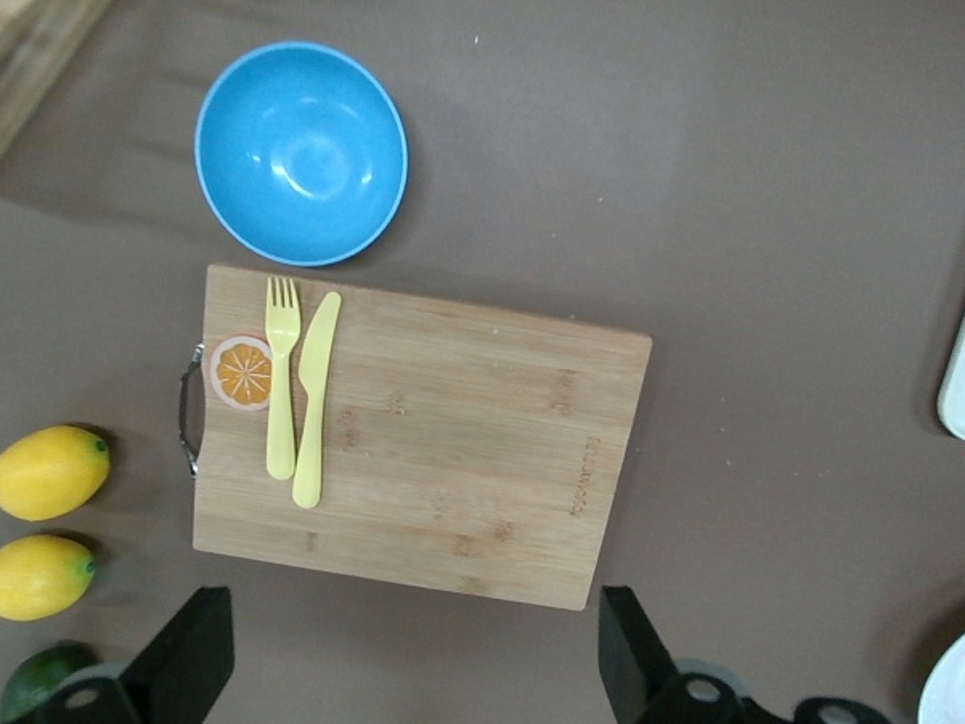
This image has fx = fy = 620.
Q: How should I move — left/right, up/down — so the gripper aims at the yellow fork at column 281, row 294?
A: 4.6 inches to the left and 3.4 inches up to line up with the yellow fork.
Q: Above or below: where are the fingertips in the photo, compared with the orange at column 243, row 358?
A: In the photo, the fingertips are below the orange at column 243, row 358.
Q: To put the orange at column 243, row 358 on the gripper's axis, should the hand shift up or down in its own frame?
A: To aim directly at the orange at column 243, row 358, the end effector must shift, in its own frame, up.
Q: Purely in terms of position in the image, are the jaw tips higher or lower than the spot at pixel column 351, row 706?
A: In the image, the jaw tips appear higher than the spot at pixel column 351, row 706.
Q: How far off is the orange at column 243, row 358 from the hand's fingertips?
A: That's about 13.3 inches.
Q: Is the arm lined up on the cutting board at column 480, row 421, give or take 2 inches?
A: yes
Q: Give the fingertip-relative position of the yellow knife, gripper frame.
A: 3.8 inches to the left, 1.4 inches up and 11.9 inches forward in the hand's frame.
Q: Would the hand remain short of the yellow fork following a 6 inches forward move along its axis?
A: yes
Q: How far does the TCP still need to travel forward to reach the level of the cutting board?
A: 12.2 inches.
